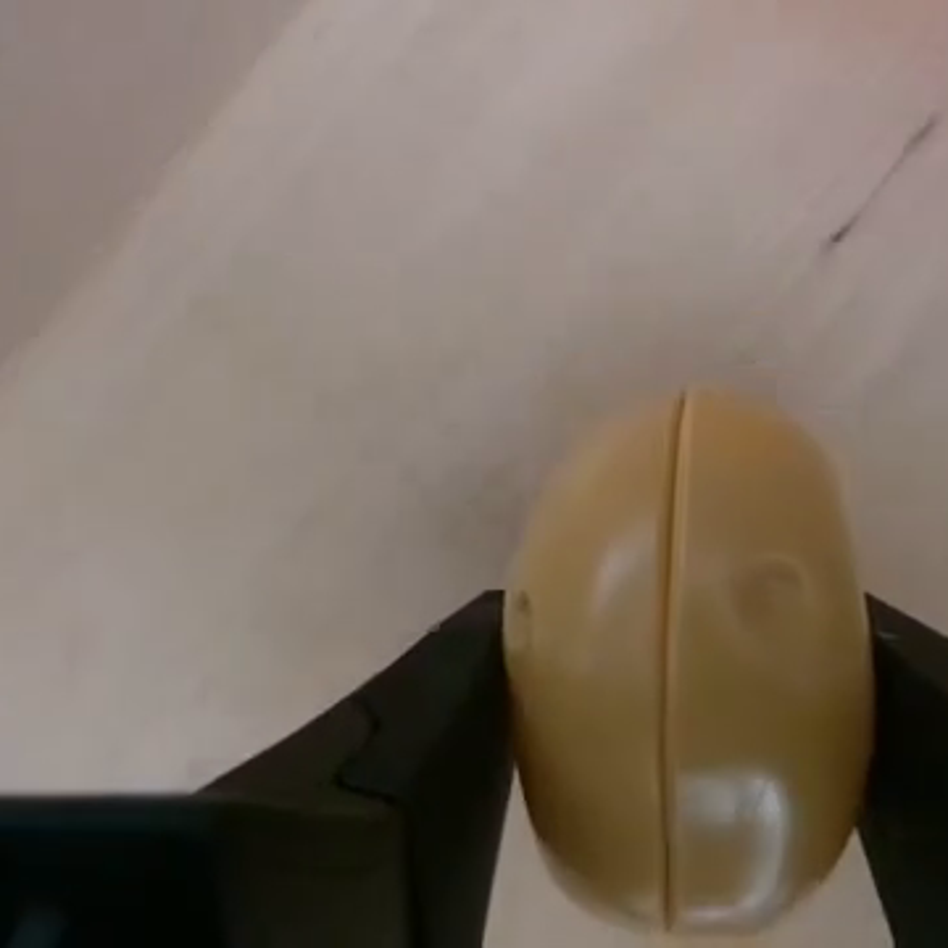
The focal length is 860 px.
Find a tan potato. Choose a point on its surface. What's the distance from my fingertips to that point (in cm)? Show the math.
Where the fingertips would meet: at (652, 631), depth ≈ 11.0 cm
Tan potato: at (685, 635), depth ≈ 7.1 cm
Forward = object depth - fingertip depth = 7.1 - 11.0 = -3.9 cm
Right of the fingertips ≈ -0.1 cm
Down from the fingertips ≈ -0.6 cm
Straight-line distance = √(forward² + right² + down²) = √((-3.9)² + (-0.1)² + (-0.6)²) = 3.9 cm
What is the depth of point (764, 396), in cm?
10.5
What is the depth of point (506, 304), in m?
0.104
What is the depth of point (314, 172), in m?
0.101
